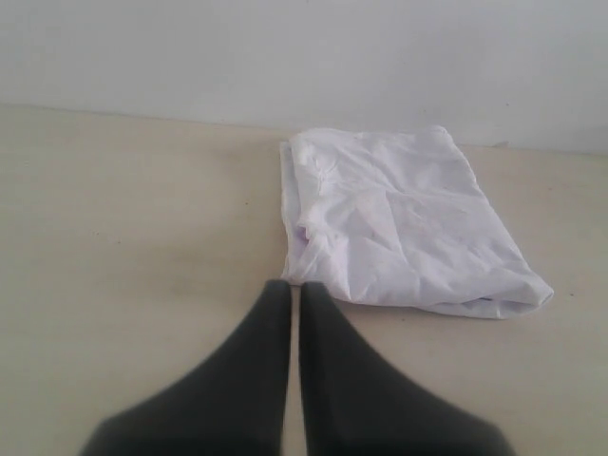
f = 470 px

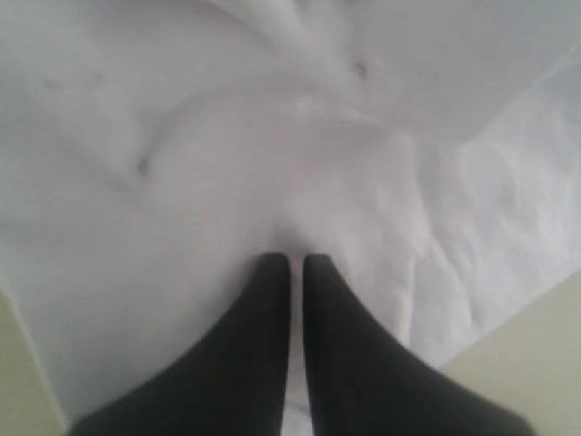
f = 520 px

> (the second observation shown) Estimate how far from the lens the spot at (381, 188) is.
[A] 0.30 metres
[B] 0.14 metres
[B]
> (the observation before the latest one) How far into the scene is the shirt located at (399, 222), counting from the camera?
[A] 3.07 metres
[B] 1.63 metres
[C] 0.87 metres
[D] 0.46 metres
[D]
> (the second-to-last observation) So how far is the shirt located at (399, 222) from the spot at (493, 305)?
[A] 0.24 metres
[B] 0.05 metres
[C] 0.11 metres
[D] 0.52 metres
[C]
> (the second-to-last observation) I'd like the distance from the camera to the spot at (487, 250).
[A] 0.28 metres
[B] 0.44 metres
[B]
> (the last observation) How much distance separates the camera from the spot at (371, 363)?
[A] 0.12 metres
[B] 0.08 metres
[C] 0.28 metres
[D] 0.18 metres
[B]
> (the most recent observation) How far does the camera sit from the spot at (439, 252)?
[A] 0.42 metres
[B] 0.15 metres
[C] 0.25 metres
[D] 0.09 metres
[B]
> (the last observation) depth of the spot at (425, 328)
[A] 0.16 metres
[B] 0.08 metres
[A]
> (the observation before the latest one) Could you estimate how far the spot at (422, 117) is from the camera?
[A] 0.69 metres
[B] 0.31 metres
[A]
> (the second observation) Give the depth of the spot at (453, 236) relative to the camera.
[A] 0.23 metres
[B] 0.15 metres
[B]
